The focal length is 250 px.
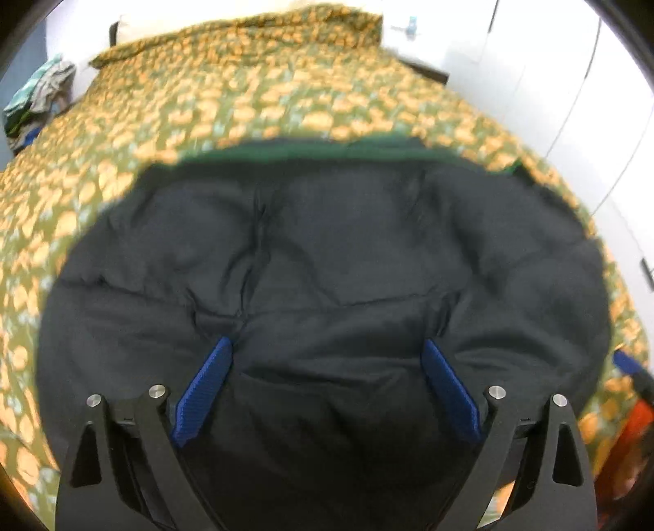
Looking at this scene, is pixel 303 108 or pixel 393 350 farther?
pixel 303 108

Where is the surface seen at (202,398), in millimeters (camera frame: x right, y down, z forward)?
(-40, 41, 68)

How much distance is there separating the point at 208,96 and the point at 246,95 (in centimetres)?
8.6

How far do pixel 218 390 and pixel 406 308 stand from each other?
0.08 m

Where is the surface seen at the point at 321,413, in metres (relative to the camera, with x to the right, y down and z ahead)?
(-0.001, 0.053, 0.085)

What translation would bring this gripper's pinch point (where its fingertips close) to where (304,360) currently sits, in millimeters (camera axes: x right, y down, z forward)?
(-8, 0, -35)

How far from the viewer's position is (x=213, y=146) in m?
0.28

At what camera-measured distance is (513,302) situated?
0.09 metres

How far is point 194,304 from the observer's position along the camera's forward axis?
103 millimetres

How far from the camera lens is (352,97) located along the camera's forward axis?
40.5 centimetres

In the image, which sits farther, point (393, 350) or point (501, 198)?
point (501, 198)

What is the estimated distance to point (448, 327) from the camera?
3.83 inches

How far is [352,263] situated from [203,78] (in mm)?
796

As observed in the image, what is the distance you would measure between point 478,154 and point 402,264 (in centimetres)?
38.8

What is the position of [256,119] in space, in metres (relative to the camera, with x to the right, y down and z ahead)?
(-0.105, -0.233, 0.327)

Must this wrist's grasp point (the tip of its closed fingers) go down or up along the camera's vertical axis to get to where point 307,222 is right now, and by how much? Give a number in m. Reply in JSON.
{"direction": "up", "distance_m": 0.059}

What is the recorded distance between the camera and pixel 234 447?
0.220 feet

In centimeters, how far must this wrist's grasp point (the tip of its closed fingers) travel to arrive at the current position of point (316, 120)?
33.9

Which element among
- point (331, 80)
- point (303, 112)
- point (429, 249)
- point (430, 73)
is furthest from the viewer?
point (430, 73)

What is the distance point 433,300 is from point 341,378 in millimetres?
50

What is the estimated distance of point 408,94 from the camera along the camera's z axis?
0.49m

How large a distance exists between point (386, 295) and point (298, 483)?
0.08 metres

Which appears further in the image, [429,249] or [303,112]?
[303,112]

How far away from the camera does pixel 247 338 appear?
0.10 metres

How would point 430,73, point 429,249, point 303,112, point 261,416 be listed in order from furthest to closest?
1. point 430,73
2. point 303,112
3. point 429,249
4. point 261,416

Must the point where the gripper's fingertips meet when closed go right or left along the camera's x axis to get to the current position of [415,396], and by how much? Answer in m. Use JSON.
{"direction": "right", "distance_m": 0.035}

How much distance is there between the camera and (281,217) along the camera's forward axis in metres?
0.13
